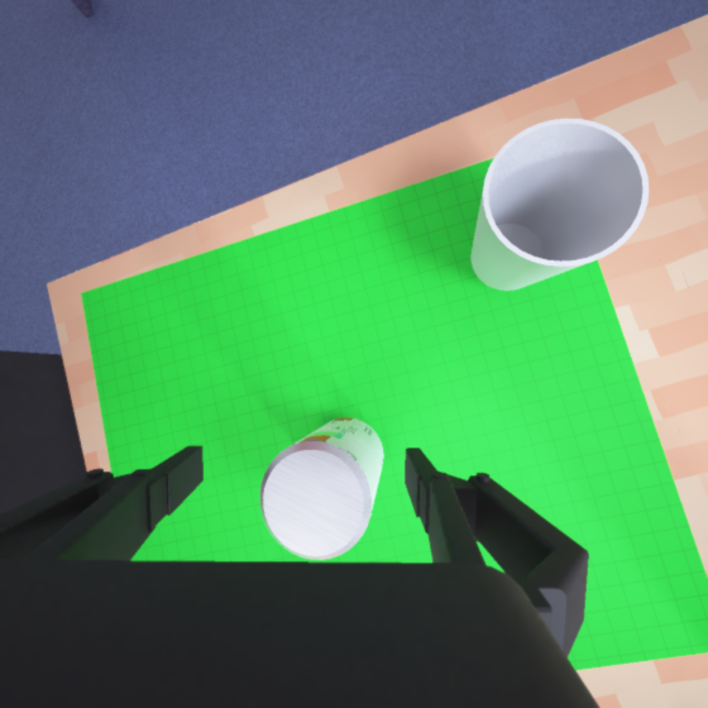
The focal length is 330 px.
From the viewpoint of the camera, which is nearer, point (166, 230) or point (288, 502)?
point (288, 502)

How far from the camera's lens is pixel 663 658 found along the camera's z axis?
259 mm

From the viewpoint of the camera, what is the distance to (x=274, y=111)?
3.767ft

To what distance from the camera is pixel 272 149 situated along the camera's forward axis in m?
1.139

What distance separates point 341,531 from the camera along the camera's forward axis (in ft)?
0.597

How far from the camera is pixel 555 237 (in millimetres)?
270

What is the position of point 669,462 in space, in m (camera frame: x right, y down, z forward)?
(0.255, 0.087, 0.268)

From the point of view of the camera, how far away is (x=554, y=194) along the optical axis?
248 millimetres

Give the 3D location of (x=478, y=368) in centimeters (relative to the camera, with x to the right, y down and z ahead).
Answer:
(11.1, 1.3, 29.4)

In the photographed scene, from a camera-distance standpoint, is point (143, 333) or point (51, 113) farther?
point (51, 113)

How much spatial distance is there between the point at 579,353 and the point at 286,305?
26.7 cm

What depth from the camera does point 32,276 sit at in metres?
1.249

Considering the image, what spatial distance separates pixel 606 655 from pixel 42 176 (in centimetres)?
195.9

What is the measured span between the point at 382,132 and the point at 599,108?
0.949 m

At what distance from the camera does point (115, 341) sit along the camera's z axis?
0.350 meters

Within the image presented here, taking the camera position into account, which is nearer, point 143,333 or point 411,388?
point 411,388

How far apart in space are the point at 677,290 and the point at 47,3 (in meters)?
2.281
